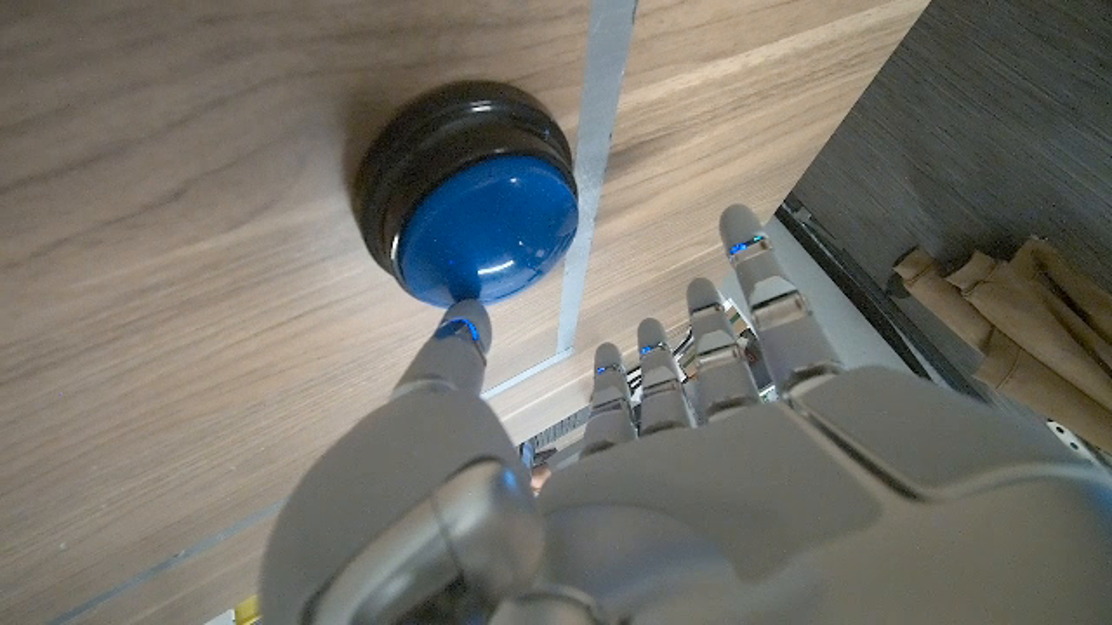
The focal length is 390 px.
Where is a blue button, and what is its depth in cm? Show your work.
Location: (489, 233)
Edges: (401, 275), (571, 190)
Size in the image = √((571 - 401)² + (275 - 190)²) = 190 px
True size ≈ 6.6 cm
Distance = focal length · true size / size in the image = 390 · 6.6 / 190 = 13.5 cm
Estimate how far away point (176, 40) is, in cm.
8.6
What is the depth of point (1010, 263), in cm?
109.4
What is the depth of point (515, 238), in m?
0.139
